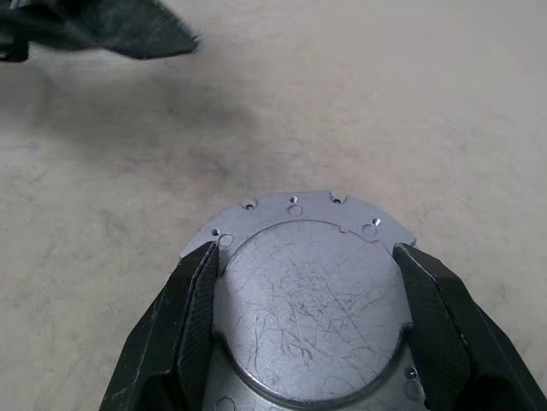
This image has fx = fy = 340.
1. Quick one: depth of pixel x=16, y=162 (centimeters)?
I'd say 15.0 cm.
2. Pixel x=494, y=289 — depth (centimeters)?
I'd say 11.9 cm.
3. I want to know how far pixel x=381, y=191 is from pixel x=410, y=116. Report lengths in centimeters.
roughly 5.5 cm
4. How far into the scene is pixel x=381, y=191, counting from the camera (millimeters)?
About 146 mm.
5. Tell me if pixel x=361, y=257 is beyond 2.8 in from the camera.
yep
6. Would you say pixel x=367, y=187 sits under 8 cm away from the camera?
nope
